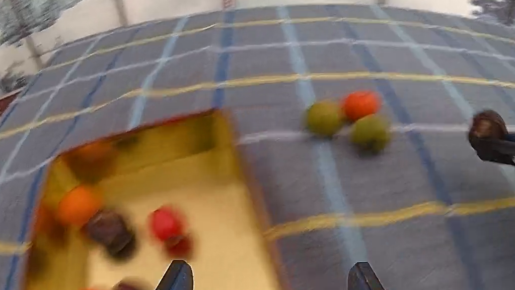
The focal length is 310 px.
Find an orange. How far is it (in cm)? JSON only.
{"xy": [81, 201], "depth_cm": 22.8}
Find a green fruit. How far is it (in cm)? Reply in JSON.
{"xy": [372, 131], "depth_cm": 26.6}
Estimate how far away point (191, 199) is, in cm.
25.9
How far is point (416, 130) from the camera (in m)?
0.302
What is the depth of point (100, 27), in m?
1.010
